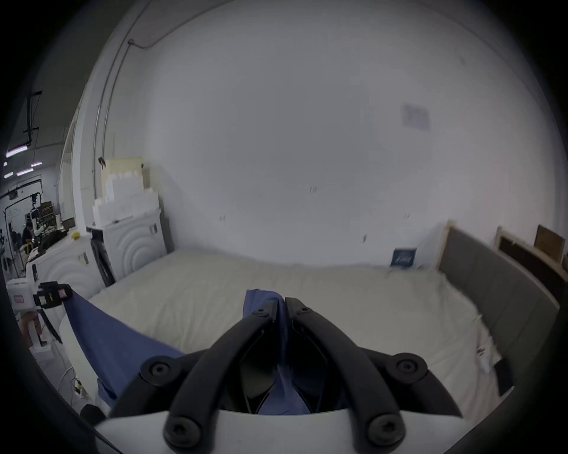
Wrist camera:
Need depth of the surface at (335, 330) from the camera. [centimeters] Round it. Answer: 7 centimeters.
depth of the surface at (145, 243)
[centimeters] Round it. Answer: 104 centimeters.
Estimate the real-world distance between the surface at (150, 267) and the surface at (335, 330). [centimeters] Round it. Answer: 129 centimeters.
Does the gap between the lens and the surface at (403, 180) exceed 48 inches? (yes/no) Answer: No.
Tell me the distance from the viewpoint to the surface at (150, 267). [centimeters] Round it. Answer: 91 centimeters.
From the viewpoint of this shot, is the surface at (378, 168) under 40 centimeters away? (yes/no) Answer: No.
